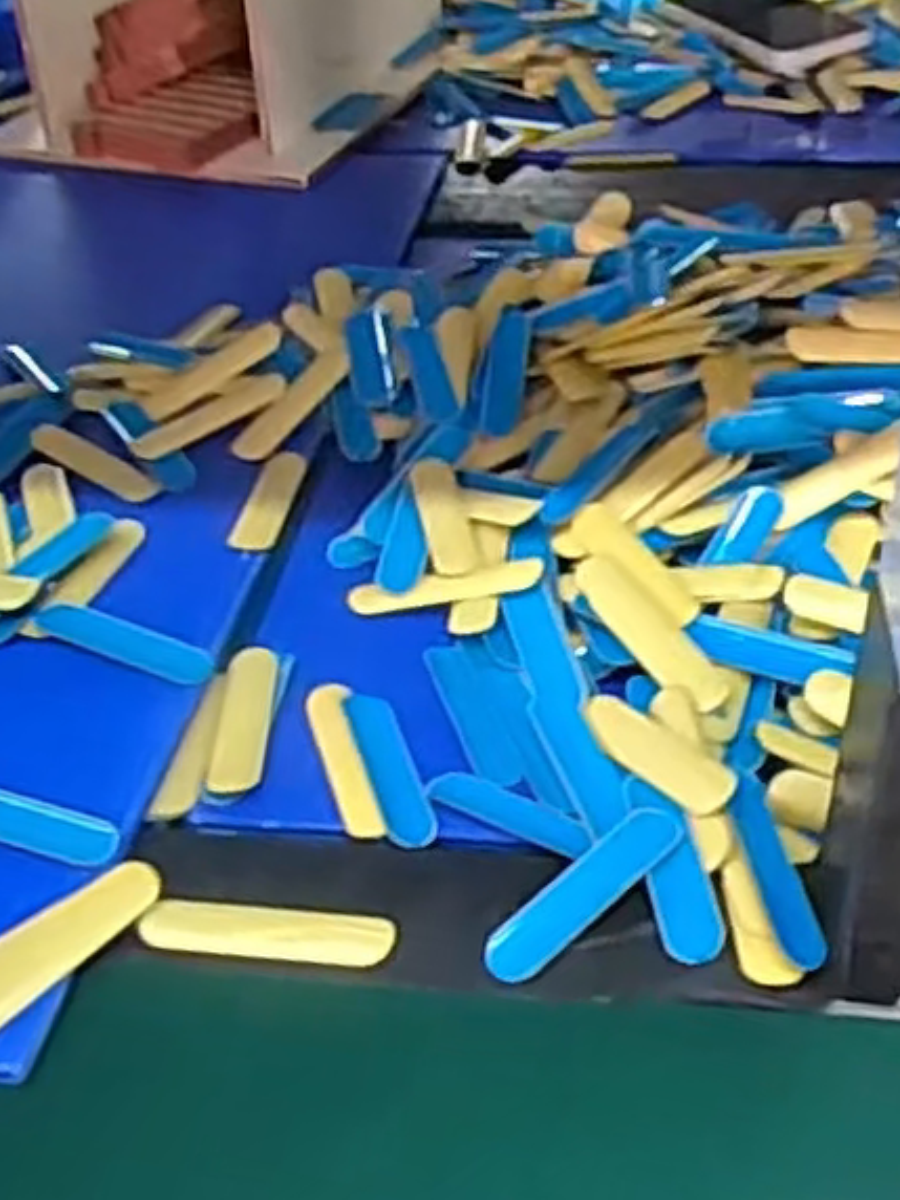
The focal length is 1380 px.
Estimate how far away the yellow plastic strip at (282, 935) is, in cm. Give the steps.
Edges: (137, 923), (394, 946)
True span ≈ 6.4 cm
Apparent span = sqrt((394 - 137)^2 + (946 - 923)^2) = 258 px
Distance = focal length * true span / apparent span = 1380 * 6.4 / 258 = 34.2 cm
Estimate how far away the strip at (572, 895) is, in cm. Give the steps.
Edges: (491, 975), (673, 812)
True span ≈ 6.1 cm
Apparent span = sqrt((673 - 491)^2 + (975 - 812)^2) = 244 px
Distance = focal length * true span / apparent span = 1380 * 6.1 / 244 = 34.5 cm
